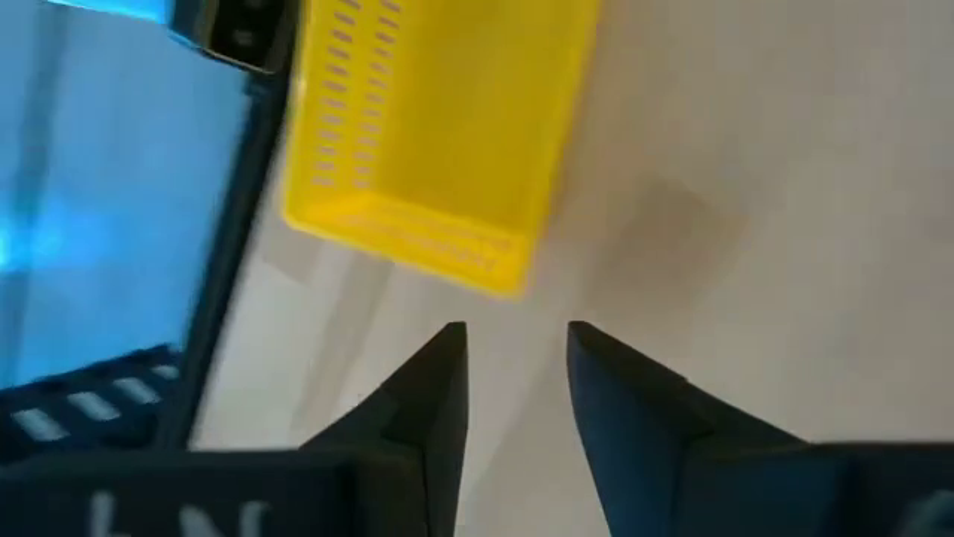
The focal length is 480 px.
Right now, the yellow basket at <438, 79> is 6.9 inches from the gripper tips.
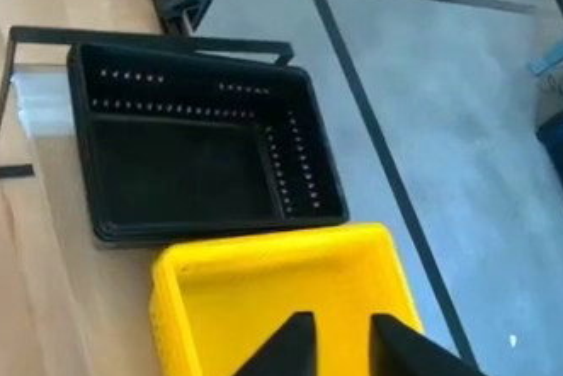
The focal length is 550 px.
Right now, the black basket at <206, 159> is 11.4 inches from the gripper tips.
